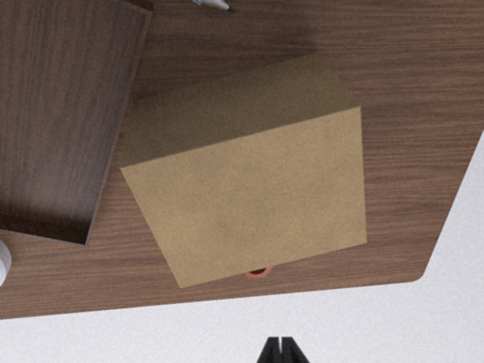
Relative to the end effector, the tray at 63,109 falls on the left.
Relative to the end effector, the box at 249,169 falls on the left.
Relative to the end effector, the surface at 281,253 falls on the right.
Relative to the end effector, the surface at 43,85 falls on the left.
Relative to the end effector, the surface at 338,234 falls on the right.
